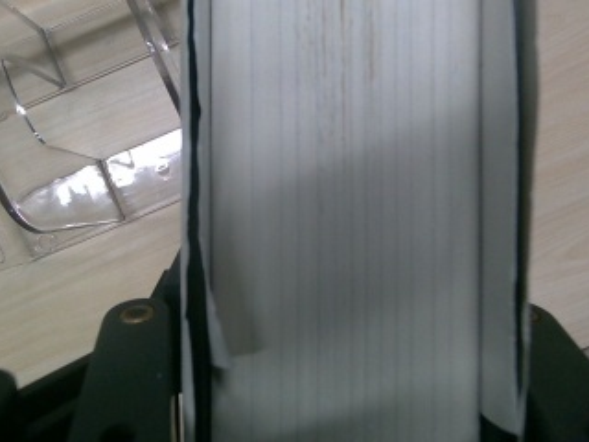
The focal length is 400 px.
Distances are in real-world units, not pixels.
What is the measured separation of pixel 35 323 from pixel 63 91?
6.45 inches

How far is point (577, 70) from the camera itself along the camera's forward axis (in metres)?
0.30

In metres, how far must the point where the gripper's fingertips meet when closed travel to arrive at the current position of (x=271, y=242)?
0.05

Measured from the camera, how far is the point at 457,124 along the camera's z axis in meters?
0.06

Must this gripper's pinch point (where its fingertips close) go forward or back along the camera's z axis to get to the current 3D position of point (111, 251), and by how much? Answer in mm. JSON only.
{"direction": "forward", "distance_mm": 159}

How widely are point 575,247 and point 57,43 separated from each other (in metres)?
0.40

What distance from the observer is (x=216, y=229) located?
62 mm

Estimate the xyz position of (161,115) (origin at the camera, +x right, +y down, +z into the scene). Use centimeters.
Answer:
(-9.2, -7.3, 26.9)

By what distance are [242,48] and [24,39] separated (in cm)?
27.7

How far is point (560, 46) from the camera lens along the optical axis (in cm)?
29.5

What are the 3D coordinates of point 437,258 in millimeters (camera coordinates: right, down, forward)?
(22, 6, 63)

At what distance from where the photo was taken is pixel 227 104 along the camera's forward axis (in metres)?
0.06

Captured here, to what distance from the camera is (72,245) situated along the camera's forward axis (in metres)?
0.27

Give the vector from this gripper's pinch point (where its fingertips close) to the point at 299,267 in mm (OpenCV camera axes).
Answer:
(-1, 0, -51)

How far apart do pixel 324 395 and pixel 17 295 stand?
0.939 ft

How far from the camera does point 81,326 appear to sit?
0.27 meters

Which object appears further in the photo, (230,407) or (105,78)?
(105,78)

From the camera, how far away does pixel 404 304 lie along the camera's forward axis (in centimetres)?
6.4

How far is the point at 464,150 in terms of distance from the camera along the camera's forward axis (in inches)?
2.45

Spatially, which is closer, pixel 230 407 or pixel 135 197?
pixel 230 407

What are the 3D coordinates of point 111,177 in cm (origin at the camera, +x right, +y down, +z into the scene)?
(-12.7, -3.0, 26.9)

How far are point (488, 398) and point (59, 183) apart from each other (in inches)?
11.16

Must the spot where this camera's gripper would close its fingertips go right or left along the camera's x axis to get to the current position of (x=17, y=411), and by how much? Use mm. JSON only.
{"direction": "left", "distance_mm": 44}

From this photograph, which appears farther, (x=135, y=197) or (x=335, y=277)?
(x=135, y=197)
